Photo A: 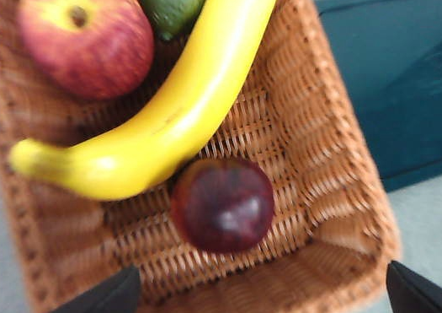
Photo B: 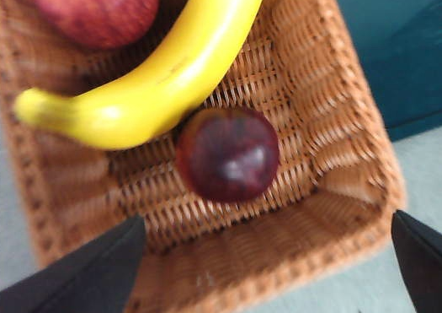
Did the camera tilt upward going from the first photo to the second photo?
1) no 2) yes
1)
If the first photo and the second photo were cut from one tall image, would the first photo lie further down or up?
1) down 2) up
2)
